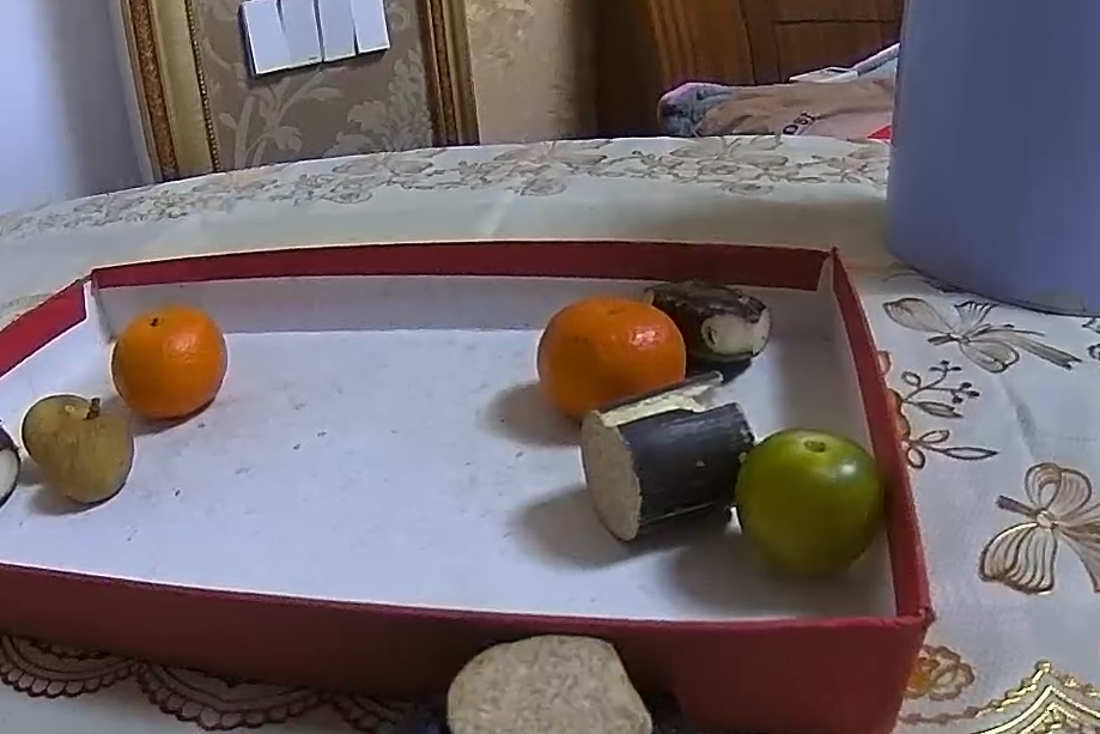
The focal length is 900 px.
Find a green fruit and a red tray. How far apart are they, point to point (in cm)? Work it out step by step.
Green fruit: pixel (807, 498), depth ≈ 18.7 cm
Red tray: pixel (330, 616), depth ≈ 16.2 cm
Offset across the image ≈ 9.9 cm
Depth offset = 18.7 - 16.2 = 2.5 cm
Total distance = √(offset across the image² + depth offset²) = √(9.9² + 2.5²) = 10.2 cm
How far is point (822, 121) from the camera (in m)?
0.965
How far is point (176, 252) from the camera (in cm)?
46.0
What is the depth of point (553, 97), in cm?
116.4
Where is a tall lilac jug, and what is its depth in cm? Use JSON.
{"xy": [1050, 58], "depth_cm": 28.6}
